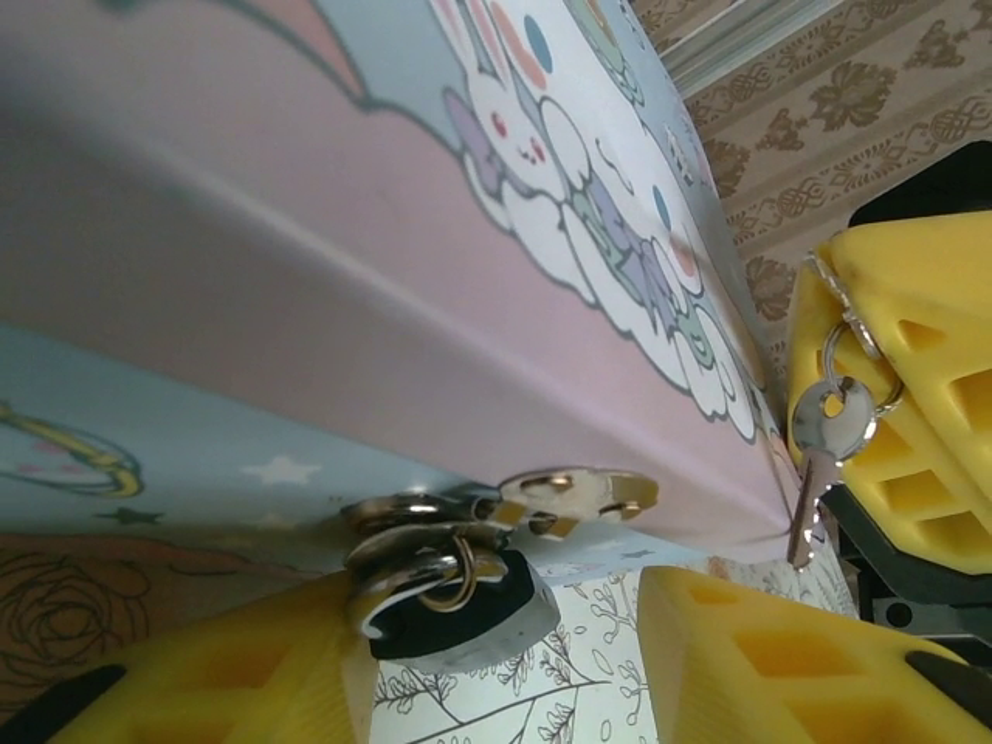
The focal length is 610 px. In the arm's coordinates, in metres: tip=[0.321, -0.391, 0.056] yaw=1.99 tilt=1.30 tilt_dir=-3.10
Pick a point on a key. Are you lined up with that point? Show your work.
Key: at (811, 451)
Going straight down, the gripper lands at: (512, 593)
Offset right in the image ≈ 0.029 m
Offset up in the image ≈ 0.022 m
Image right, in the arm's axes = (cos(yaw), sin(yaw)) = (cos(1.99), sin(1.99)) = (-0.407, 0.913)
Image up, in the arm's axes = (-sin(yaw), cos(yaw)) = (-0.913, -0.407)
Move = offset right · image right + offset up · image up = 0.029 · (-0.407, 0.913) + 0.022 · (-0.913, -0.407) = (-0.032, 0.018) m
Target = tip + move = (0.321, -0.391) + (-0.032, 0.018) = (0.289, -0.373) m
Distance to move = √((-0.032)² + 0.018²) = 0.037 m
Lined up (within 0.02 m)? 0.037 ≥ 0.02, so no
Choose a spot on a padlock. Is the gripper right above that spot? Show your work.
Padlock: at (406, 555)
Going straight down, the gripper lands at: (512, 593)
Offset right in the image ≈ -0.022 m
Offset up in the image ≈ -0.001 m
Image right, in the arm's axes = (cos(yaw), sin(yaw)) = (cos(1.99), sin(1.99)) = (-0.407, 0.913)
Image up, in the arm's axes = (-sin(yaw), cos(yaw)) = (-0.913, -0.407)
Move = offset right · image right + offset up · image up = -0.022 · (-0.407, 0.913) + (-0.001) · (-0.913, -0.407) = (0.010, -0.020) m
Target = tip + move = (0.321, -0.391) + (0.010, -0.020) = (0.331, -0.411) m
Distance to move = √(0.010² + (-0.020)²) = 0.022 m
Lined up (within 0.02 m)? 0.022 ≥ 0.02, so no
